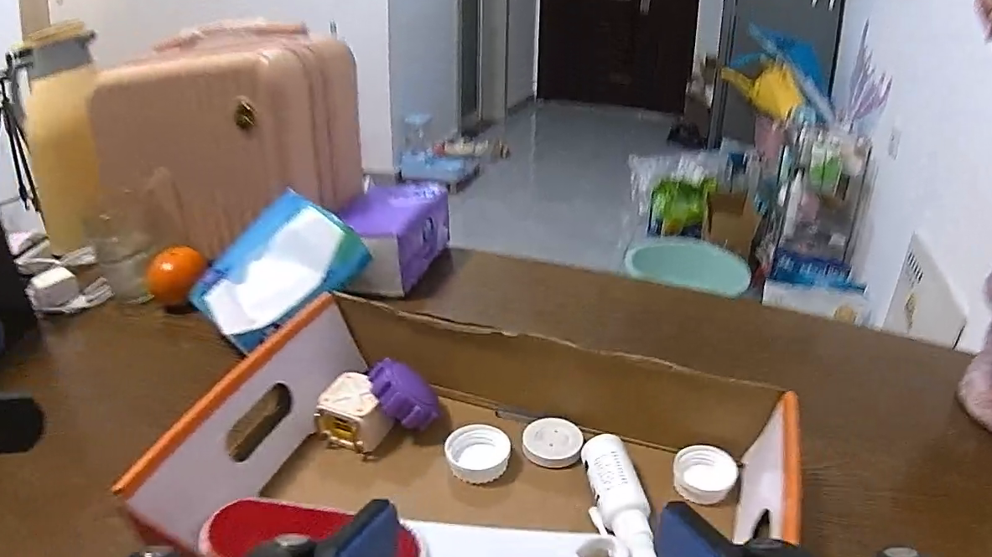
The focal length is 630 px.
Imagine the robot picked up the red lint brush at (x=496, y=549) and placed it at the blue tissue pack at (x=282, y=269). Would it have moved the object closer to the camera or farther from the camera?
farther
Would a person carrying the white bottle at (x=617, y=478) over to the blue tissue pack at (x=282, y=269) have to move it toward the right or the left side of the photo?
left
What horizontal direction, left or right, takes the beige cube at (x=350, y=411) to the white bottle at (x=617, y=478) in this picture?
right
